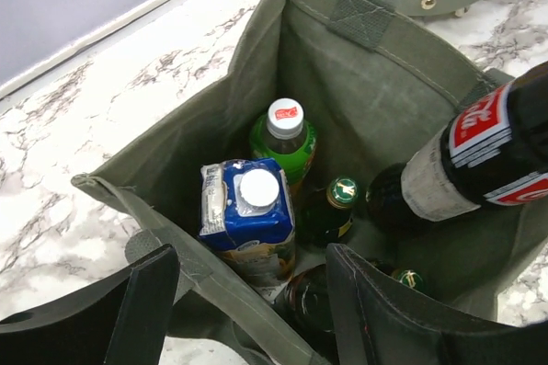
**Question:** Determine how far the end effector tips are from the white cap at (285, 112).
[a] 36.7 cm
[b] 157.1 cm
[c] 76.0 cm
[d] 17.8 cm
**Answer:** d

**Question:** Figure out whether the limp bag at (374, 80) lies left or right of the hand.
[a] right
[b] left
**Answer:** a

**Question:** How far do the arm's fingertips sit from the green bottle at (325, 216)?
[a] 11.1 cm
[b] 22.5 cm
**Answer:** b

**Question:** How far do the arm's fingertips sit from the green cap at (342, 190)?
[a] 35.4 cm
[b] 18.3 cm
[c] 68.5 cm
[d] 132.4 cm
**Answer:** b

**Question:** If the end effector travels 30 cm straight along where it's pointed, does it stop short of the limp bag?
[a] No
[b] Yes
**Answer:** a

